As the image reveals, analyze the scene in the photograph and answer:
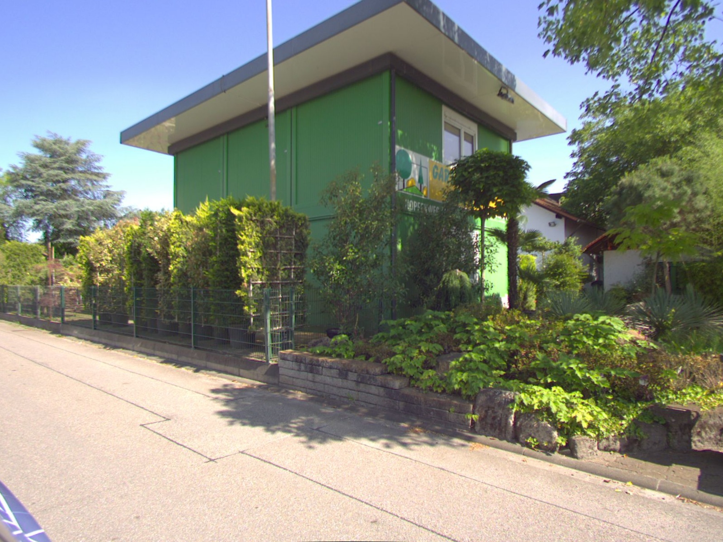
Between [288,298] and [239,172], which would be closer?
[288,298]

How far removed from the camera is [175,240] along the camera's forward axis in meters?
8.63

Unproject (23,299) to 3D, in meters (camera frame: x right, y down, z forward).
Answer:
(-13.43, 1.10, 17.74)

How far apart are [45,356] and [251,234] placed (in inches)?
232

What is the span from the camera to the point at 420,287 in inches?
381

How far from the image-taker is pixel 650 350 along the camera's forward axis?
483cm

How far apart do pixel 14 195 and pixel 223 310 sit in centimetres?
6018

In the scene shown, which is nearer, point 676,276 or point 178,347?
point 178,347

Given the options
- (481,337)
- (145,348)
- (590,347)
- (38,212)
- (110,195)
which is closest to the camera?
(590,347)

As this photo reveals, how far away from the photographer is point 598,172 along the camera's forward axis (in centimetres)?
2566

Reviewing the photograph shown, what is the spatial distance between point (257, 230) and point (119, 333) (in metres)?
5.70

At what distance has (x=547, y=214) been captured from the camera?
27.6 meters

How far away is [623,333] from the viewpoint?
5.07m

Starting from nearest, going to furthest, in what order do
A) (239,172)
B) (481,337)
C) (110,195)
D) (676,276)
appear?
1. (481,337)
2. (239,172)
3. (676,276)
4. (110,195)

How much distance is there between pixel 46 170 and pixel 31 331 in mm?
44003

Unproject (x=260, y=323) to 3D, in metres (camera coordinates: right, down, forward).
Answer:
(-1.58, 0.80, 7.09)

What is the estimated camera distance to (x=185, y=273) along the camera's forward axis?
8825 millimetres

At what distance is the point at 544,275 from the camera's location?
10294 millimetres

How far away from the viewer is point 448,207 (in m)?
9.00

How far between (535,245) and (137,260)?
915 centimetres

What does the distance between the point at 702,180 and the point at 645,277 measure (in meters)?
3.96

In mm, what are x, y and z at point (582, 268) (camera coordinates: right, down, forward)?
(6107, -53, 12566)

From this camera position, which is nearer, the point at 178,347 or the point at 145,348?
the point at 178,347
